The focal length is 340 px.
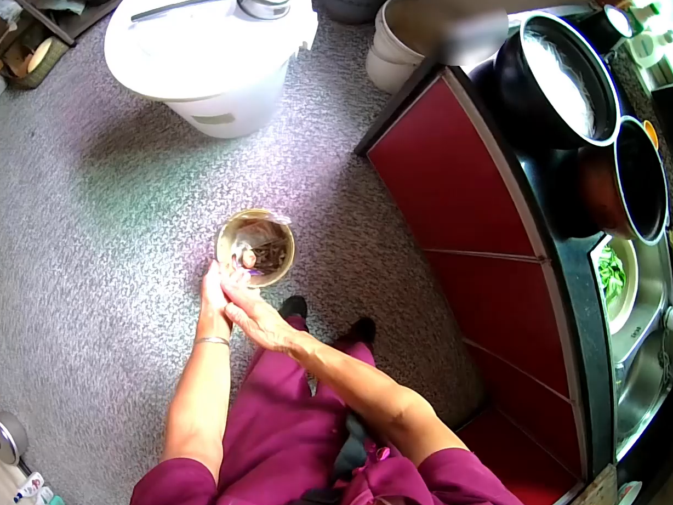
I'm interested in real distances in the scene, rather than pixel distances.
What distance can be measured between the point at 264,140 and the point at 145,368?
1.06m

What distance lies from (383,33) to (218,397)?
3.621 feet

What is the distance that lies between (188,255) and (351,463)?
1.10 meters

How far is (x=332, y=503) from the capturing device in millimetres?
222

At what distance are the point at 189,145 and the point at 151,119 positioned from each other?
0.22 m

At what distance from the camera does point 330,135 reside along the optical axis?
126.3cm

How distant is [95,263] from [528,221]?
4.844ft

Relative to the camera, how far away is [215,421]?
0.36 meters

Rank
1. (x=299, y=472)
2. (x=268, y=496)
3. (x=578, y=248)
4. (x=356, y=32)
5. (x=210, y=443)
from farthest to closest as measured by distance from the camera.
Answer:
1. (x=356, y=32)
2. (x=578, y=248)
3. (x=210, y=443)
4. (x=299, y=472)
5. (x=268, y=496)

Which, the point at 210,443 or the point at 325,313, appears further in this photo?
the point at 325,313

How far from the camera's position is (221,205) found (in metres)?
1.21

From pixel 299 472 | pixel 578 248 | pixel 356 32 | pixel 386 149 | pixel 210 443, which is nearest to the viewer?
pixel 299 472

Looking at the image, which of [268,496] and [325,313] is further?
[325,313]

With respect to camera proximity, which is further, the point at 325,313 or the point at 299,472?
the point at 325,313

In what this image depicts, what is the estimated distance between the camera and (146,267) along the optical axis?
1.18m

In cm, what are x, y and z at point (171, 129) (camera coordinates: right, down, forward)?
(-63.8, -51.4, 116.5)

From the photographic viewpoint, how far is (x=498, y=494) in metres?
0.21

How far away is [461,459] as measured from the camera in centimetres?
26.2

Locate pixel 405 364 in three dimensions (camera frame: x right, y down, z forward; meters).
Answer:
(0.291, 0.455, 1.314)

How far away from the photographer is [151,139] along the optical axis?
45.74 inches

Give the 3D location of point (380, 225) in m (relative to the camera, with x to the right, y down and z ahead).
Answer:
(0.170, -0.106, 1.297)

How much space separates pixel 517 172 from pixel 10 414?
241.1cm

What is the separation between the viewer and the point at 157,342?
1.19 m
